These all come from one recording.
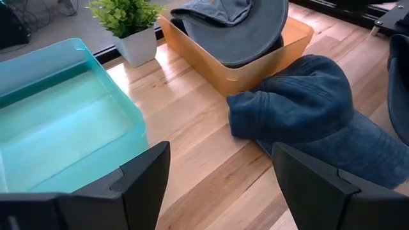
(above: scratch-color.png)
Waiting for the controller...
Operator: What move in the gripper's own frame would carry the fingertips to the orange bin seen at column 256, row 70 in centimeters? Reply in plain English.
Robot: It's 6.7 centimetres to the right, 1.3 centimetres up and 23.0 centimetres forward.
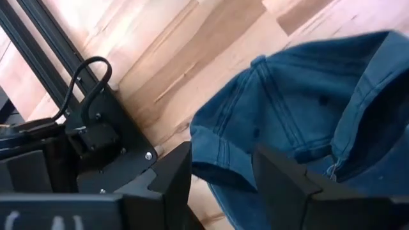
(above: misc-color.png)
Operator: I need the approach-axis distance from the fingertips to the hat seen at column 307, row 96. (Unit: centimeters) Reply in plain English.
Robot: That'd be 9.5 centimetres.
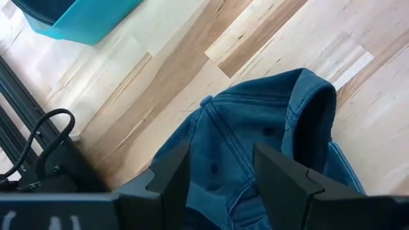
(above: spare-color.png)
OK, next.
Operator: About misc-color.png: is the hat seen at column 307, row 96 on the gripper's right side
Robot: Yes
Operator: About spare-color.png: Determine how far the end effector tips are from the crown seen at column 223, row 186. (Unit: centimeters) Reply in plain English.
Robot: The crown seen at column 223, row 186 is 12.6 centimetres away.
